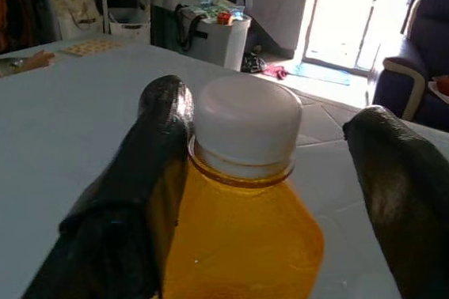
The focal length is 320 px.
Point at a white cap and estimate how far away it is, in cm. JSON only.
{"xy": [248, 116], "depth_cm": 7.5}
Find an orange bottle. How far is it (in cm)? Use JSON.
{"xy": [248, 243], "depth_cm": 9.3}
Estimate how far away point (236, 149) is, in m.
0.075
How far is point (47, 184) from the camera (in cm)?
31.4
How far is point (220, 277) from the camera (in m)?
0.097
